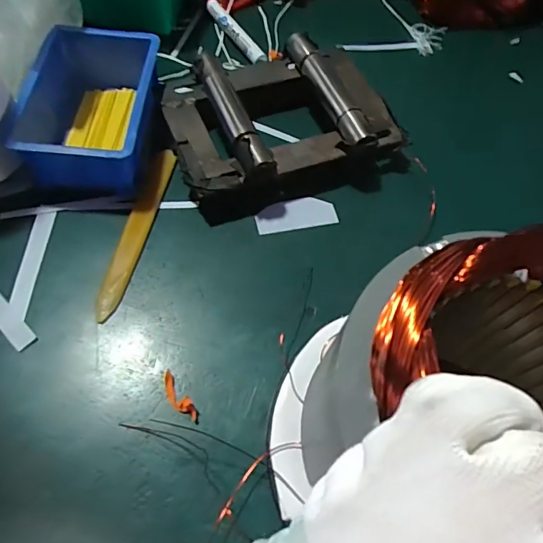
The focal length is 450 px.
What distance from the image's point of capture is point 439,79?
509mm

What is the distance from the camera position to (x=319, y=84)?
1.352 feet

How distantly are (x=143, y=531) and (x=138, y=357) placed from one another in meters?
0.113

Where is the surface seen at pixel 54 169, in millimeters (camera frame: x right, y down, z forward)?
(-177, -83, 369)

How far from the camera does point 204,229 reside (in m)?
0.386

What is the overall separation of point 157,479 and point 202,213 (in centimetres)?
21.0

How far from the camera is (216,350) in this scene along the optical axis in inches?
13.35

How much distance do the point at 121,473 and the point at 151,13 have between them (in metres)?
0.438

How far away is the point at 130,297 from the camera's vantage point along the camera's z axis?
0.349 metres

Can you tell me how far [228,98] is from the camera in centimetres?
39.0

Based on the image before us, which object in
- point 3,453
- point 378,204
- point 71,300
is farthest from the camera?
point 378,204

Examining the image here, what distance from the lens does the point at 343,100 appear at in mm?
399

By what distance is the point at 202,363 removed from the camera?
0.334m

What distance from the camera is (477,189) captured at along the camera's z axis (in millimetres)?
429

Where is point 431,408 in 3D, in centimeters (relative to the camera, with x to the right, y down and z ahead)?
(4.4, 3.7, 12.3)

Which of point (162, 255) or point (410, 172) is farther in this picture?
point (410, 172)

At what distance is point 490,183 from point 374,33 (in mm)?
230

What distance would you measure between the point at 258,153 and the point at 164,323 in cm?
15.2

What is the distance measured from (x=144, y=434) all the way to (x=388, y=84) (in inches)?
16.57

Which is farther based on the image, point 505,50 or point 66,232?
point 505,50

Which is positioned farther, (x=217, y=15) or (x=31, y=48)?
(x=217, y=15)

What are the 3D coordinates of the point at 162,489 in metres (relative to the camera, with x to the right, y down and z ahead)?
(-0.070, 0.140, 0.290)

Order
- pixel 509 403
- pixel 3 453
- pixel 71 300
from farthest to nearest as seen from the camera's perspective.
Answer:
pixel 71 300 > pixel 3 453 > pixel 509 403
